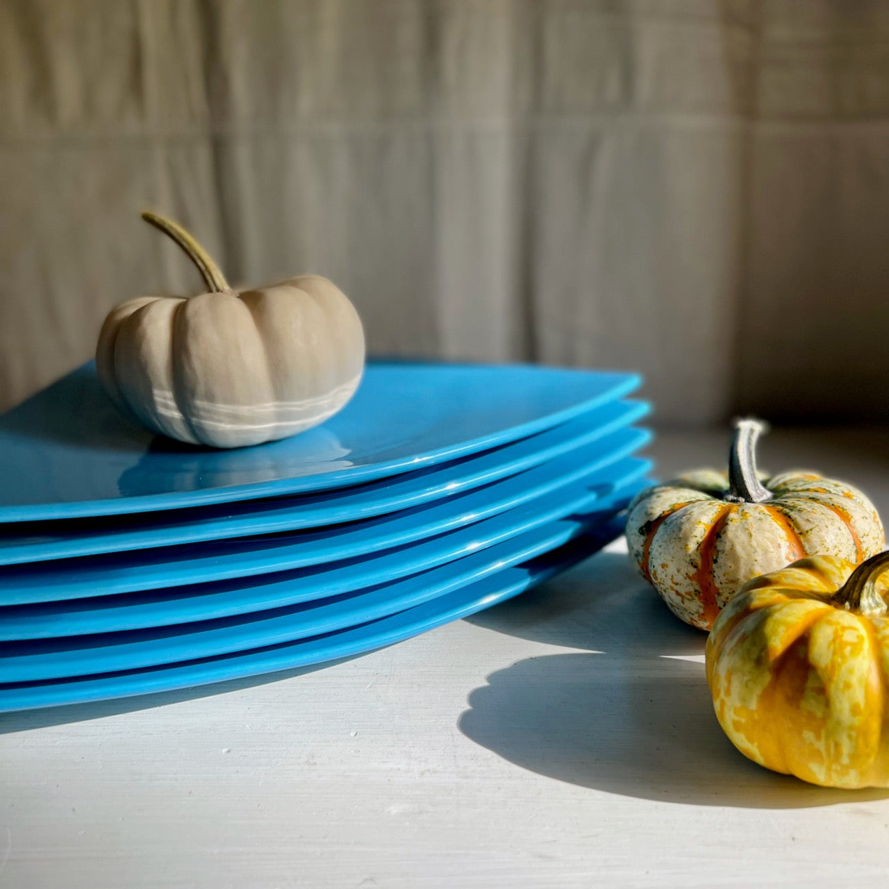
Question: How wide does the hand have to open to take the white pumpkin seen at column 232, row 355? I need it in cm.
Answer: 8.9

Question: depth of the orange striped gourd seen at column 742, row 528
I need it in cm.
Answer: 42.7

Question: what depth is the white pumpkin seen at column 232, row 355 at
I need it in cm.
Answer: 44.2

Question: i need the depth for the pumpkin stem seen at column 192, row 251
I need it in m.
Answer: 0.482

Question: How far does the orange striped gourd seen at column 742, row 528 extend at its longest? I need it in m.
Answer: 0.080

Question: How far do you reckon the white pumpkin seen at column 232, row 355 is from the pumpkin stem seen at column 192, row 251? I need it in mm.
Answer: 60

